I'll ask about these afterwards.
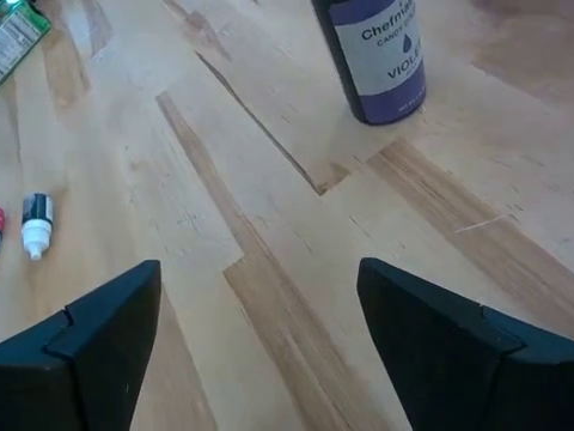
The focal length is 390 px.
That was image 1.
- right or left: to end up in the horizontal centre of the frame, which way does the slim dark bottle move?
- left
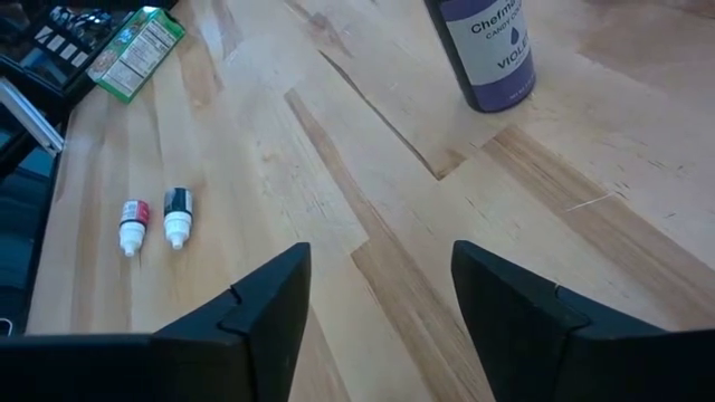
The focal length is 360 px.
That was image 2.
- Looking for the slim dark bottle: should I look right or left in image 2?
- right
